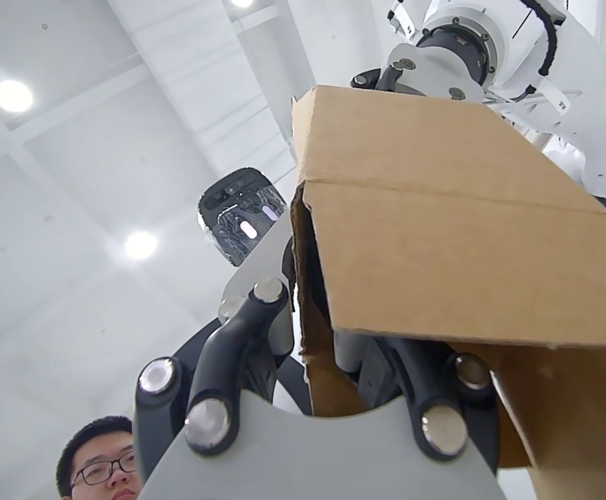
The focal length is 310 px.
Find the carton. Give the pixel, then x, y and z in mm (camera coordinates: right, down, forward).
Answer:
(482, 244), at (47, -1, 80)

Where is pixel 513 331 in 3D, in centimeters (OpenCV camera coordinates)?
(4.5, 1.8, 6.5)

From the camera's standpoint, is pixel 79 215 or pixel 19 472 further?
pixel 19 472

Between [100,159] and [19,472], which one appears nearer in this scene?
[100,159]

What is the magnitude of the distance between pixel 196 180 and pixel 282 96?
1.515m

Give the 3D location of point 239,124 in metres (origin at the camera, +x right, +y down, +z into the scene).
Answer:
(-0.739, -1.373, 3.367)

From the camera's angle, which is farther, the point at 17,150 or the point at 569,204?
the point at 17,150

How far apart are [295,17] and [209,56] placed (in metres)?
1.196

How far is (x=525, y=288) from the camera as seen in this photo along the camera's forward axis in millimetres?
72

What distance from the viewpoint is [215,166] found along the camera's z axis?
335.6cm

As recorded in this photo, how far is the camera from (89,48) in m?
2.591

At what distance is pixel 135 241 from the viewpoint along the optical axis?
3.255 m

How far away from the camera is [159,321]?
3.666 metres

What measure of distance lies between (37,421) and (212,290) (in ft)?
6.792

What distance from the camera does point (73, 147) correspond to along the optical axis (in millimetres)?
2741

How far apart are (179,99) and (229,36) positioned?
84.8 centimetres

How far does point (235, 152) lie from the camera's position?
3.430m

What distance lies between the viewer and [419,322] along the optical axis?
0.215 feet
